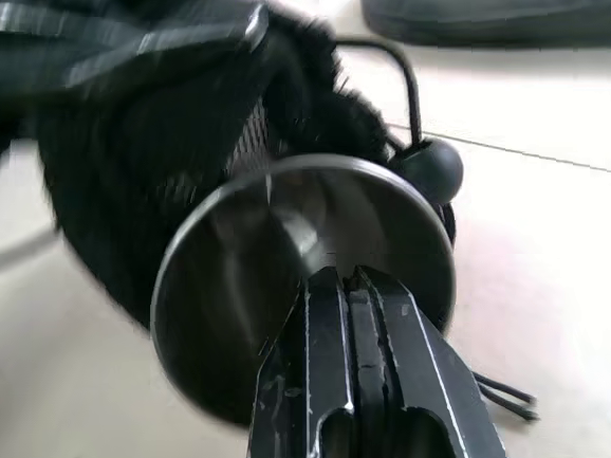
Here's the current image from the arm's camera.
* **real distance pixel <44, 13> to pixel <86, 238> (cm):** 4
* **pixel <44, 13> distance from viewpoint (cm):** 8
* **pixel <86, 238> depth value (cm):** 9
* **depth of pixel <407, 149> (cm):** 14
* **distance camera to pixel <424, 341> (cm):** 7
